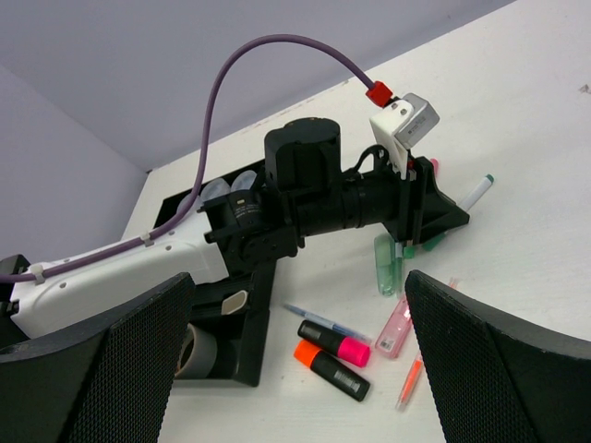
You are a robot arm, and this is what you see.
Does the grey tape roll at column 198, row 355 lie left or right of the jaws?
Confirmed: left.

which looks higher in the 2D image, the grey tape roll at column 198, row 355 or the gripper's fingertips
In the 2D image, the gripper's fingertips appear higher than the grey tape roll at column 198, row 355.

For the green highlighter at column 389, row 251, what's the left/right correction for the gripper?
0.11 meters to the right.

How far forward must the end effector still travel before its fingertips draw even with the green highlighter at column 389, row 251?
0.19 meters or so.

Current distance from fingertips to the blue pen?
0.37 meters from the fingertips.

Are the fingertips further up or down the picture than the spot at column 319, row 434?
In the picture, the fingertips appear further up.

